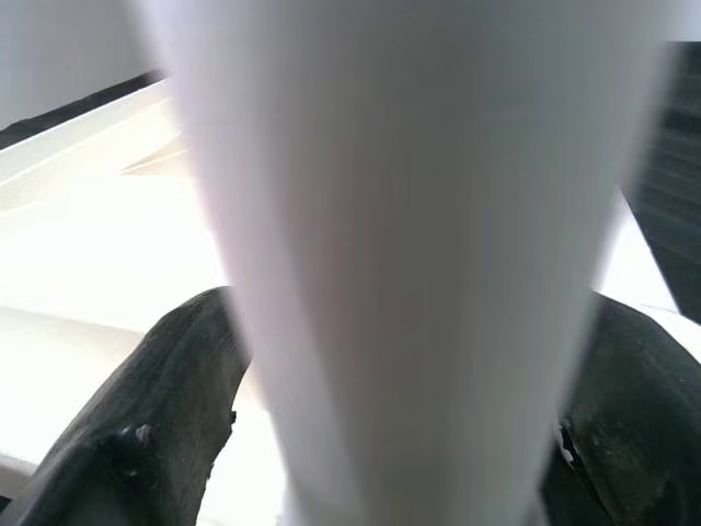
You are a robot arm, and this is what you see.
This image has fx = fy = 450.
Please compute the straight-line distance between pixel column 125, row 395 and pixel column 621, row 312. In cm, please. Around 7.8 cm.
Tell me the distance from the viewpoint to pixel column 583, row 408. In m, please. Around 0.076 m.
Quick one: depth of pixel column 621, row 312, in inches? Around 2.9 in.
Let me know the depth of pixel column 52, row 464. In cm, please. Around 5.8 cm.
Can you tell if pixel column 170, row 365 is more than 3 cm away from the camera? Yes.
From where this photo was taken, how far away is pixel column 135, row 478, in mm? Around 60 mm.
